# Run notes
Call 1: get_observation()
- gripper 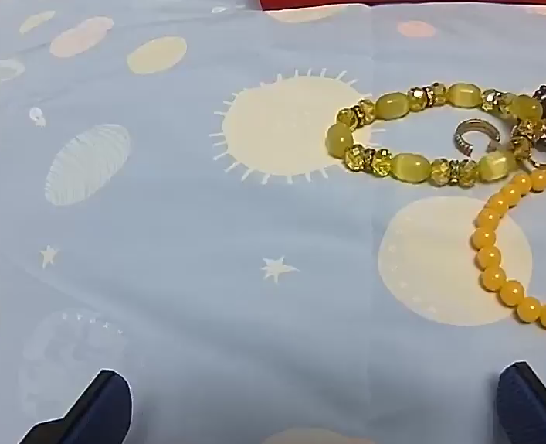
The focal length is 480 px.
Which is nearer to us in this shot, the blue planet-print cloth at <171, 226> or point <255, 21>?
the blue planet-print cloth at <171, 226>

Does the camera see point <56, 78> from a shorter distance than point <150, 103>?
nope

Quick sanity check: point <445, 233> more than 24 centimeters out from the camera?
nope

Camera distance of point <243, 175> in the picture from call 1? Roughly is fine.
18 centimeters

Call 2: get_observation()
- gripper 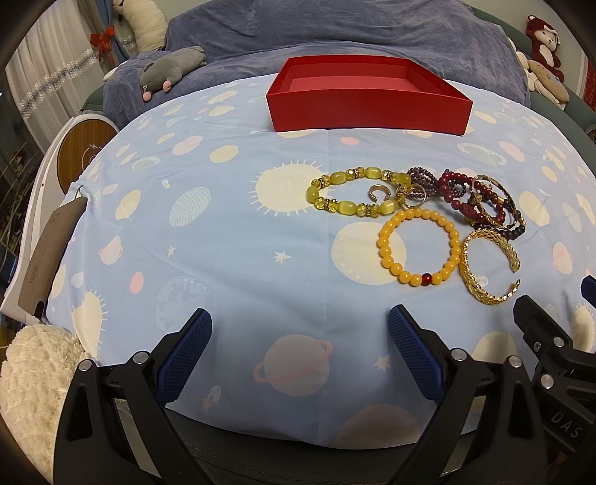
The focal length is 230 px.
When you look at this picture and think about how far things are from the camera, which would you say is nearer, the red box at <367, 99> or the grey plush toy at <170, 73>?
the red box

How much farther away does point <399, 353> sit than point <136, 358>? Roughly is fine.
4 centimeters

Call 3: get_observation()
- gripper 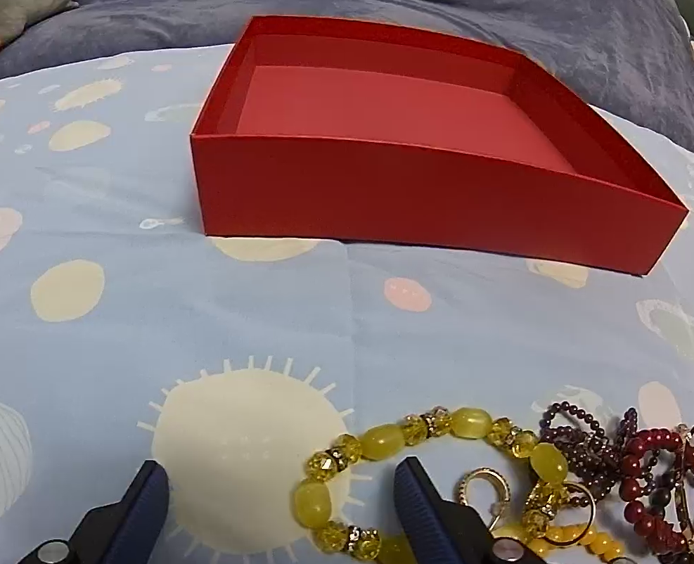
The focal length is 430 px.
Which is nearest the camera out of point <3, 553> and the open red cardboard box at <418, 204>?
point <3, 553>

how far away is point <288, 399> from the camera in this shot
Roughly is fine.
13 centimeters

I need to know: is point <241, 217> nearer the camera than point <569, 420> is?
nope

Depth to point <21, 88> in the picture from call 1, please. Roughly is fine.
26 centimeters

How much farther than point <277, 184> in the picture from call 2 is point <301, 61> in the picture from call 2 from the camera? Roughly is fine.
15 centimeters

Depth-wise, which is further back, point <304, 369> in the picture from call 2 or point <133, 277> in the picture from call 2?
point <133, 277> in the picture from call 2

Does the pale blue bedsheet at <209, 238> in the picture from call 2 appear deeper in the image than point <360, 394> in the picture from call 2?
yep

